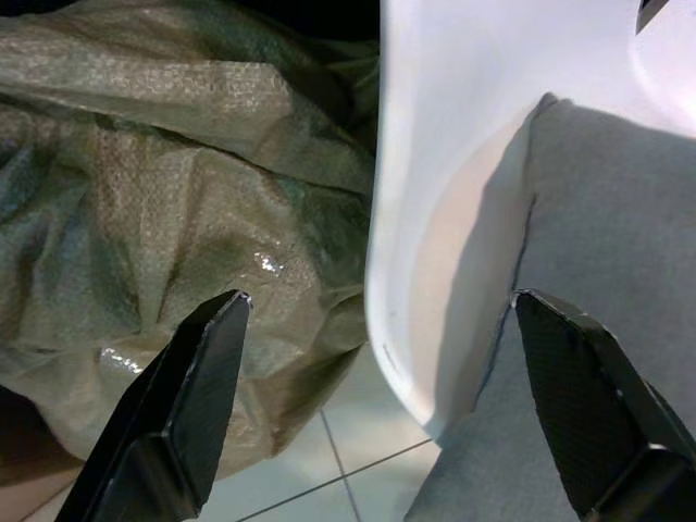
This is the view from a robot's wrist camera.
How far is point (x=148, y=476) from where the picture was taken, in centimeters? A rough figure will do. approximately 7 cm
What depth would a depth sensor at the camera report for point (x=587, y=476), in centimeters? A rough figure will do. approximately 8 cm
Need depth of point (x=623, y=475) from the camera. Measure in centimeters. A rough figure will do. approximately 7 cm
Estimate how far from the lens point (x=183, y=360) is. Measure in centimeters. A rough figure will do. approximately 8 cm
Tell me the distance between point (x=618, y=378) and point (x=178, y=452). Measure in centimeters. A rough figure will do. approximately 7 cm
Measure point (x=587, y=476) to point (x=623, y=475), straight line. Measure in centimeters. A rough figure will do. approximately 1 cm
At what distance from the camera does point (x=618, y=378) appear, in centimeters? A rough figure will do. approximately 8 cm
Is the camera more than 5 cm away from point (x=178, y=452)? True or false? true
